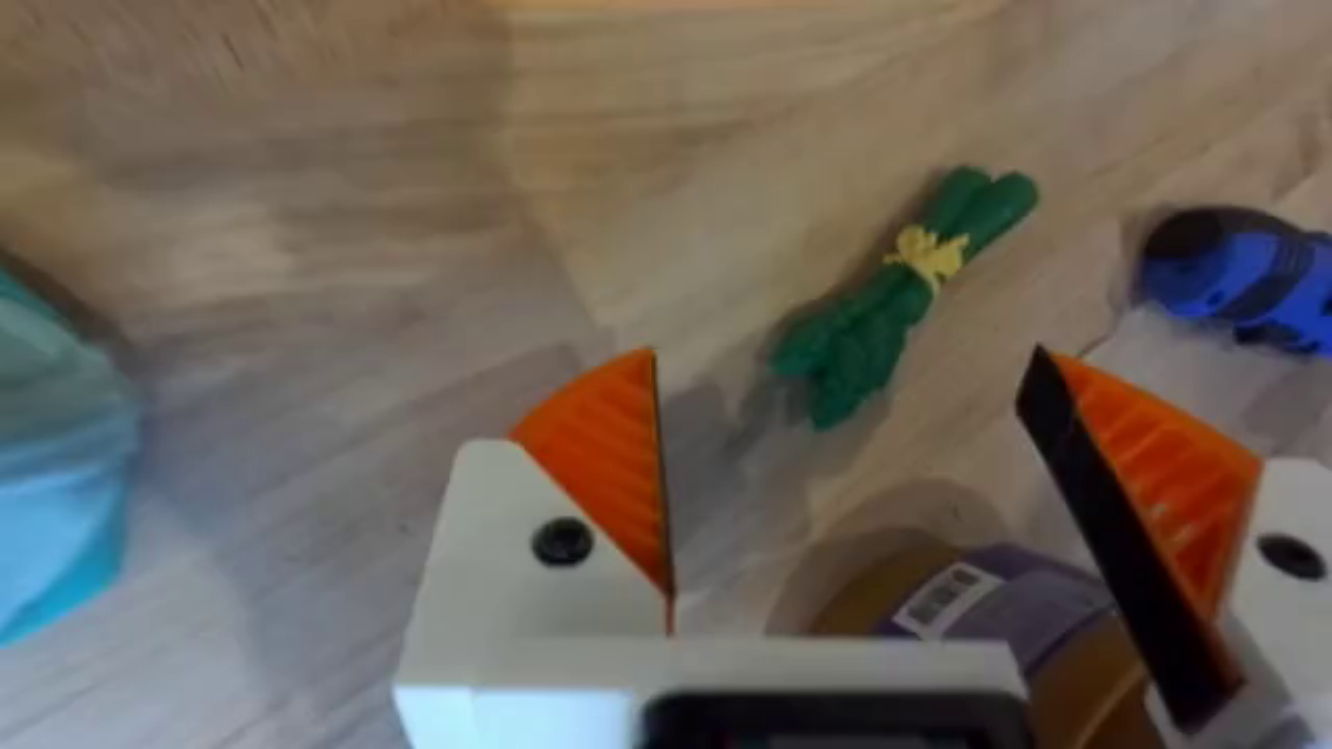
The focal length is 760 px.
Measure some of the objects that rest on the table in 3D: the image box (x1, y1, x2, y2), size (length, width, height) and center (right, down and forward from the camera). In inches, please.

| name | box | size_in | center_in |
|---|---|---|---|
| green toy vegetable bundle | [770, 166, 1039, 431] | [3.9, 1.2, 1.0] | [2.8, -1.2, 9.3] |

